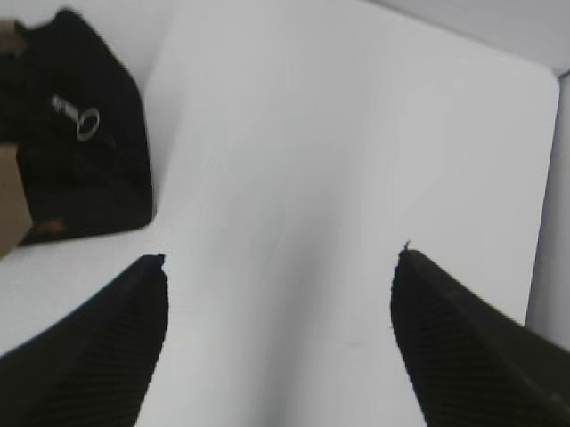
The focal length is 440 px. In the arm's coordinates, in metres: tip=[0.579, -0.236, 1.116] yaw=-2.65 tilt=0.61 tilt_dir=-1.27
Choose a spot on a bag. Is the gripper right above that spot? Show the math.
Bag: pixel (90, 178)
Where the gripper would land: (234, 276)
Offset right in the picture ~ -0.126 m
Offset up in the picture ~ 0.086 m
Picture right, in the arm's axes = (cos(yaw), sin(yaw)) = (cos(-2.65), sin(-2.65)) = (-0.882, -0.472)
Picture up, in the arm's axes = (-sin(yaw), cos(yaw)) = (0.472, -0.882)
Move = offset right * picture right + offset up * picture up = -0.126 * (-0.882, -0.472) + 0.086 * (0.472, -0.882) = (0.152, -0.016) m
New position = tip + move = (0.579, -0.236) + (0.152, -0.016) = (0.731, -0.252) m
Length of the move = sqrt(0.152**2 + (-0.016)**2) = 0.153 m
Lined up (within 0.02 m)? 0.153 >= 0.02, so no
